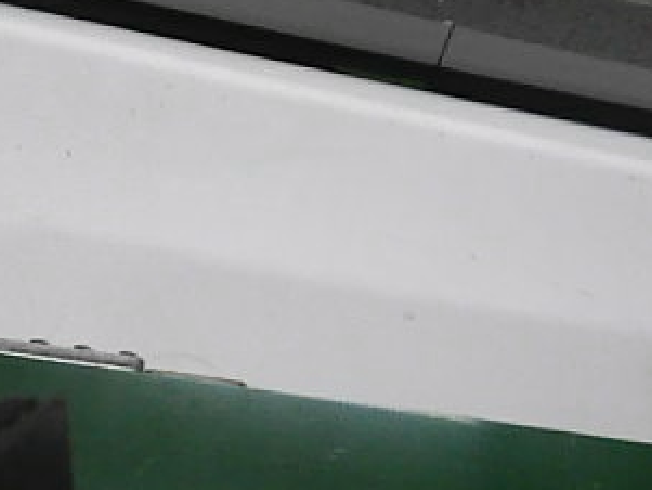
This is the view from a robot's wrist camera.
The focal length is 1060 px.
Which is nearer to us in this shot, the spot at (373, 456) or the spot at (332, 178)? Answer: The spot at (373, 456)
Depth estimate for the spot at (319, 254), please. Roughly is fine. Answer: 0.46 meters
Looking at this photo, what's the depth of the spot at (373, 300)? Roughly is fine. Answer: 0.45 meters
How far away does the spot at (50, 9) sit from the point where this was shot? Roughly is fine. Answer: 0.50 meters
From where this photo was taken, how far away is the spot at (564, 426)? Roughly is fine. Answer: 0.44 meters
